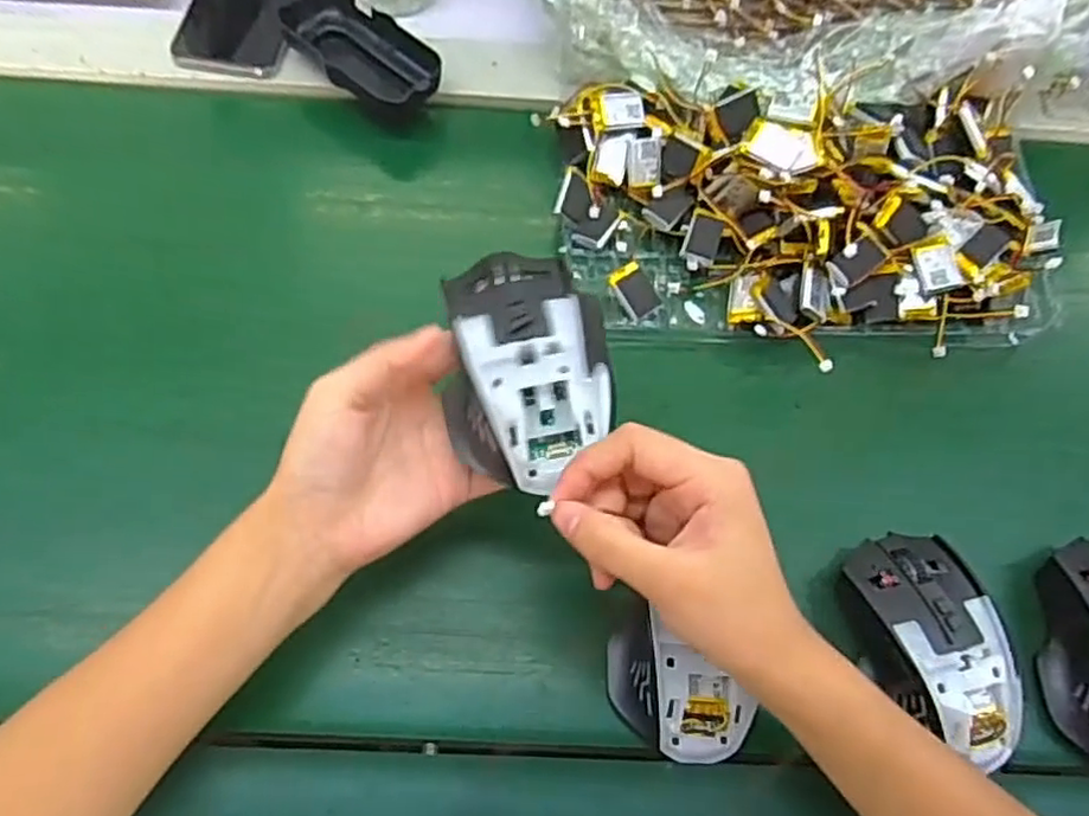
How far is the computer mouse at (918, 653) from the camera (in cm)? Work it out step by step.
Endpoints: (856, 546), (1010, 760)
True span ≈ 12.7 cm
Span in the image = √((1010 − 856)² + (760 − 546)²) = 264 px
Focal length ≈ 750 px
Depth = focal length × true span / span in the image = 750 × 12.7 / 264 = 36.1 cm
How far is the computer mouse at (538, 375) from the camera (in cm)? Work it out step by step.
Endpoints: (527, 257), (527, 496)
True span ≈ 10.3 cm
Span in the image = 496 − 257 = 239 px
Depth = focal length × true span / span in the image = 750 × 10.3 / 239 = 32.3 cm
